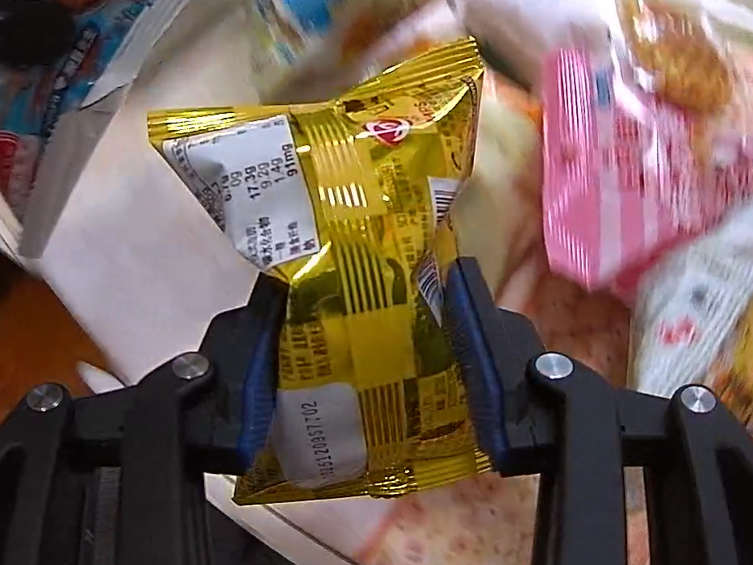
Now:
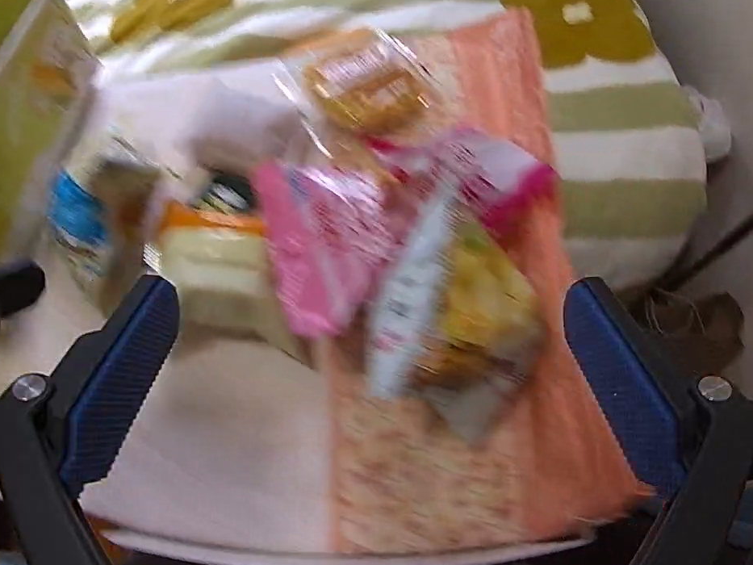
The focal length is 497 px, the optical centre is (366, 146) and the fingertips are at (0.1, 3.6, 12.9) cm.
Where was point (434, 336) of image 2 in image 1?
[722, 357]
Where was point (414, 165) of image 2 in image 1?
[713, 153]
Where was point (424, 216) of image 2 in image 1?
[747, 206]
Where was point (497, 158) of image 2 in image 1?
out of view
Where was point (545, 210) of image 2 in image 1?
out of view
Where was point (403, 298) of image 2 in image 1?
[709, 287]
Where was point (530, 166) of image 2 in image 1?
out of view
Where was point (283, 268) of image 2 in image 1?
[553, 170]
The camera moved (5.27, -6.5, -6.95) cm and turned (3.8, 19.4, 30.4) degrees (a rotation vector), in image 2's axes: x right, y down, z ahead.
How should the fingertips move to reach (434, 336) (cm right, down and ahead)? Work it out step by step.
Same point in image 1: (722, 357)
Lens distortion: too large to triangulate
Depth by eye ~ 20.1 cm
Right of the camera ~ 2.9 cm
Down from the camera ~ 8.2 cm
Offset = (right, down, depth) - fingertips = (2.9, 8.2, 20.1) - (0.1, 3.6, 12.9) = (2.8, 4.6, 7.2) cm
Between the fingers? no
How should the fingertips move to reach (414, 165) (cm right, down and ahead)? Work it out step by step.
Same point in image 1: (713, 153)
Lens distortion: too large to triangulate
Depth by eye ~ 32.3 cm
Right of the camera = (x - centre x) * depth / focal length = (414 - 366) * 32.3 / 497 = 3.1 cm
Down from the camera = (y - centre y) * depth / focal length = (165 - 146) * 32.3 / 497 = 1.2 cm
Offset = (right, down, depth) - fingertips = (3.1, 1.2, 32.3) - (0.1, 3.6, 12.9) = (3.0, -2.4, 19.4) cm
Between the fingers? no
